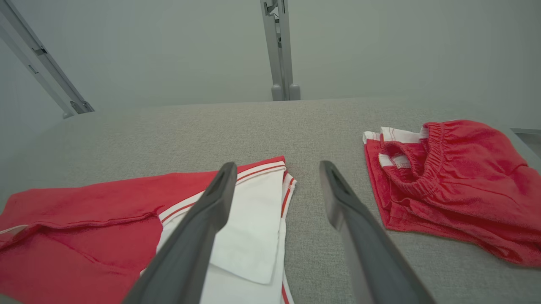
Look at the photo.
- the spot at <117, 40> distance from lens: 0.776 m
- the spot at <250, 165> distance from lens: 0.282 m
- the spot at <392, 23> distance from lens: 0.589 m
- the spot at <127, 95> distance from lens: 0.956 m
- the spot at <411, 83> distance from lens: 0.689 m
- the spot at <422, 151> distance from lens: 0.258 m
